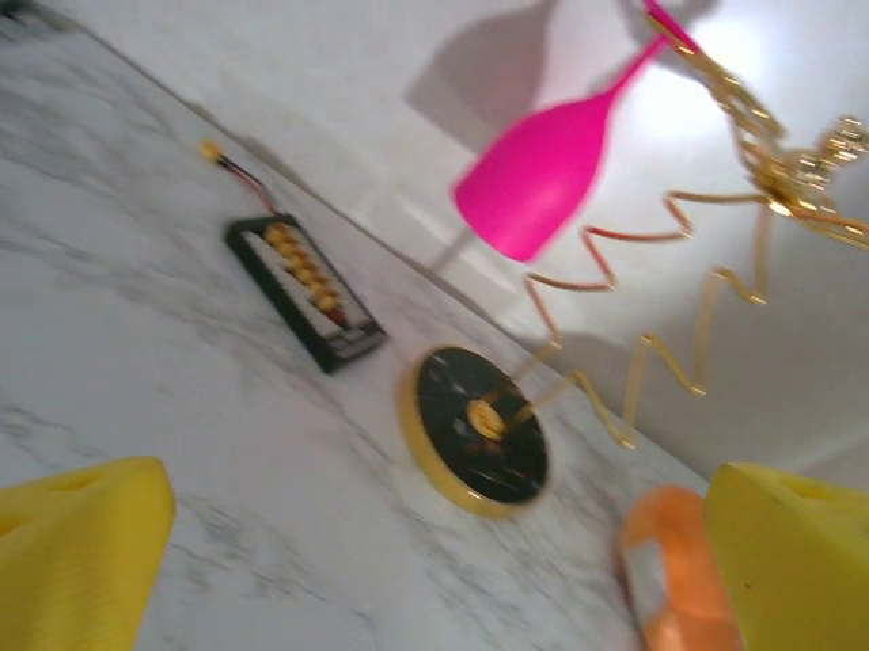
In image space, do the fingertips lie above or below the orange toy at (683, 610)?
above
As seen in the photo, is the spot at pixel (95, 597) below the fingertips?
yes
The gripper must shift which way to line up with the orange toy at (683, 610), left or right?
right
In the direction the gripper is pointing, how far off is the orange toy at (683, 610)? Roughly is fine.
approx. 17cm
